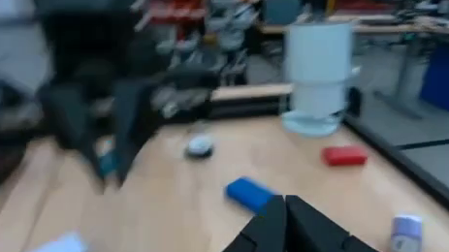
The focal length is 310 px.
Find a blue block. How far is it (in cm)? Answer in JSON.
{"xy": [245, 191], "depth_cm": 40.0}
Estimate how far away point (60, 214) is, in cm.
37.7
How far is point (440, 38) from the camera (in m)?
2.665
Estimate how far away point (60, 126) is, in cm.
22.0
